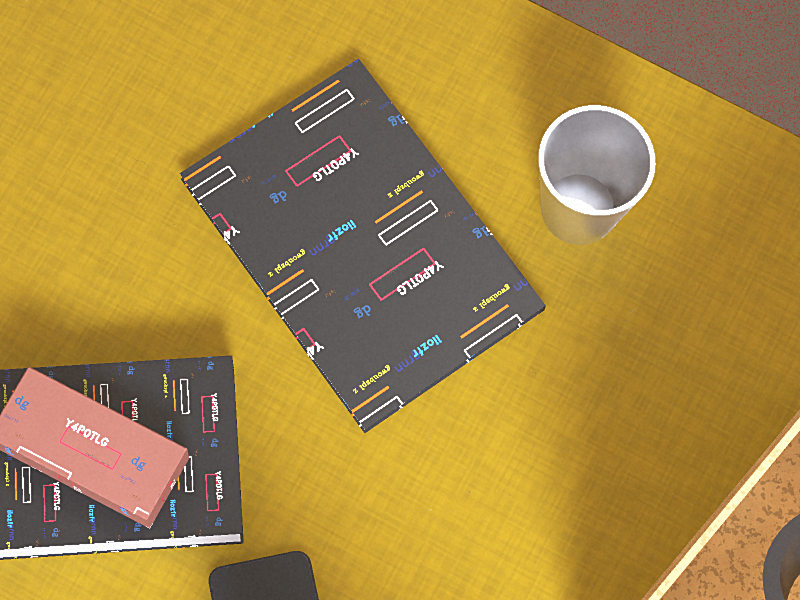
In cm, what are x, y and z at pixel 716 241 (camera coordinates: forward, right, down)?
(151.3, 22.0, -4.1)

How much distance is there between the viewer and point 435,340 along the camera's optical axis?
1471 mm

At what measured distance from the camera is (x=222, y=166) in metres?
1.500

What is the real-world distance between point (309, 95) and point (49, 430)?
12.07 inches

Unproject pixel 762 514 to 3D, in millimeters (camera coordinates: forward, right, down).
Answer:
(1455, 242, 143)

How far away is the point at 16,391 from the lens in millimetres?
1393

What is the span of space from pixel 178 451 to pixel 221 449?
0.133 ft

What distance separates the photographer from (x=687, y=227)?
1.515 m

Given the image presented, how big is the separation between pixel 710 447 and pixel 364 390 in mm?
237

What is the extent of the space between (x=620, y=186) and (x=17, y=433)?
441mm

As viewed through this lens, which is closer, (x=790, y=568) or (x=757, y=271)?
(x=790, y=568)

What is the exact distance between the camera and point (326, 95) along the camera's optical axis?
4.984 ft

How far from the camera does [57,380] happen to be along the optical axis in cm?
142.7

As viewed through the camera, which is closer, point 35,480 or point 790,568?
point 790,568

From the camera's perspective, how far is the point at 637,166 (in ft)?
4.770

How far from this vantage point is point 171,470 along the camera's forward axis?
138.3 centimetres
